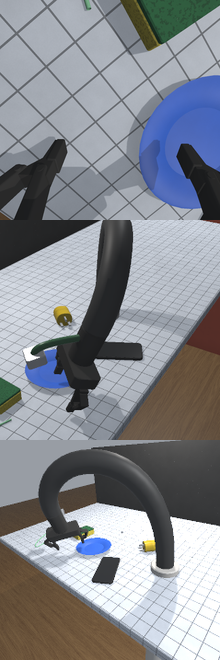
The plate at x=175, y=127 is at a depth of 14.5 centimetres.
Looking through the camera, the spot at x=150, y=25 is about 10.1 centimetres away.
From the lens, the spot at x=19, y=57 is about 11.7 centimetres away.
The spot at x=26, y=55 lies at roughly 11.8 centimetres from the camera.
The photo places the spot at x=61, y=117 at a depth of 13.1 centimetres.
The spot at x=34, y=134 sits 13.1 centimetres from the camera.
From the viewpoint of this photo, the spot at x=24, y=124 is 12.9 centimetres away.
The spot at x=61, y=56 has a depth from the camera of 12.1 centimetres.
